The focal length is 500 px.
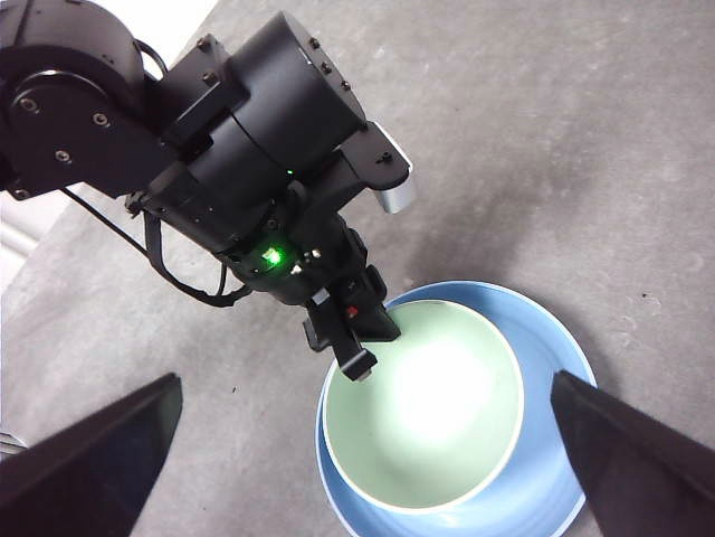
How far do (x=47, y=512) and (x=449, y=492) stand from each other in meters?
0.265

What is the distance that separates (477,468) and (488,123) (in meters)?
0.321

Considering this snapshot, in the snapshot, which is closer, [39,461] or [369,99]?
[39,461]

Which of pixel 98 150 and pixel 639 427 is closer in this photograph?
pixel 639 427

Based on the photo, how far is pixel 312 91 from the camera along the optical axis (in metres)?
0.219

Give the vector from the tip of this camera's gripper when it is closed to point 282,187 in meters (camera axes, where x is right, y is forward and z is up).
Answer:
(-0.043, 0.131, 0.070)

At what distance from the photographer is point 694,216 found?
0.362m

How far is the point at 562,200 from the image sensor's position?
1.356 feet

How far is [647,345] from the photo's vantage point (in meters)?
0.334

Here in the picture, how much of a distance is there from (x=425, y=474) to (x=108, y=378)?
0.379 metres

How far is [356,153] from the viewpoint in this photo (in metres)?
0.261

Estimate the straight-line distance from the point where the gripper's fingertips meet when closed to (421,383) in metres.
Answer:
0.249

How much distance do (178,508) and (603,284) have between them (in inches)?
15.12

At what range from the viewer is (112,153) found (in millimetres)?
216

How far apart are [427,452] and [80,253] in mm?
569

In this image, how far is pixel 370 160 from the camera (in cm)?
25.8

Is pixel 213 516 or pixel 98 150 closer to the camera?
pixel 98 150

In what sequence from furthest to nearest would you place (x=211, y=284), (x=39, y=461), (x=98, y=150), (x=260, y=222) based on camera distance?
(x=211, y=284), (x=260, y=222), (x=98, y=150), (x=39, y=461)

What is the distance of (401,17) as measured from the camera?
63.7 cm

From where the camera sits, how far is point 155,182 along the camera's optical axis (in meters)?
0.238

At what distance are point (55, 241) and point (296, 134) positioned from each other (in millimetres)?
652

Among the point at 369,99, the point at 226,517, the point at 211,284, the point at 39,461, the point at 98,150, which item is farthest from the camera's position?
the point at 369,99

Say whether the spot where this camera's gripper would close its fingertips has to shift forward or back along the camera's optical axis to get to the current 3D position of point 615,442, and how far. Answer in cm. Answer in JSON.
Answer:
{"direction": "back", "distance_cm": 2.8}

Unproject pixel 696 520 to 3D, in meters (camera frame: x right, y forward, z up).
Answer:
(0.050, 0.075, -0.038)

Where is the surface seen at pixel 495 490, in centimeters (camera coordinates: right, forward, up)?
(8.3, 32.7, -14.4)

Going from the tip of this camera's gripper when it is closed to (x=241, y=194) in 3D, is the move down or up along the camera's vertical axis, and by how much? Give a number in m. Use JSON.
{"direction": "up", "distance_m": 0.065}

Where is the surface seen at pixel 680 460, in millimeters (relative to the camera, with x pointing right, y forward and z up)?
(50, 80, -31)
